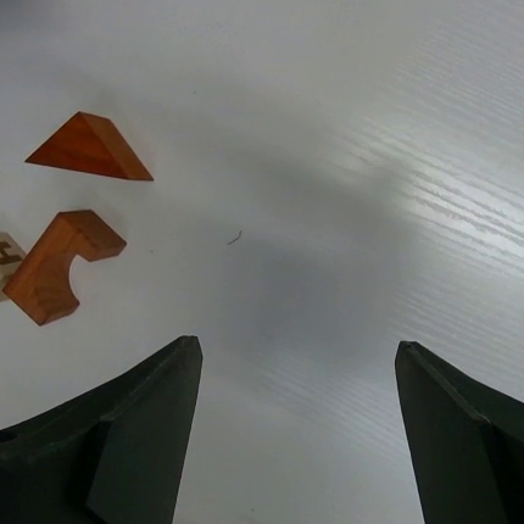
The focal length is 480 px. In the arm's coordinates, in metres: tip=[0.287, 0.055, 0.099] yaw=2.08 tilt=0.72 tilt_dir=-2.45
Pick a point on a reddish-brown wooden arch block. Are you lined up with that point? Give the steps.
Reddish-brown wooden arch block: pixel (40, 290)
Going straight down, the gripper lands at: (328, 292)
Gap right in the image: about -0.156 m
Gap up in the image: about 0.001 m
Image right, in the arm's axes = (cos(yaw), sin(yaw)) = (cos(2.08), sin(2.08)) = (-0.487, 0.873)
Image up, in the arm's axes = (-sin(yaw), cos(yaw)) = (-0.873, -0.487)
Move = gap right * image right + gap up * image up = -0.156 * (-0.487, 0.873) + 0.001 * (-0.873, -0.487) = (0.075, -0.137) m
Target = tip + move = (0.287, 0.055) + (0.075, -0.137) = (0.362, -0.082) m
Length of the move = sqrt(0.075^2 + (-0.137)^2) = 0.156 m
Lined up (within 0.02 m)? 0.156 >= 0.02, so no
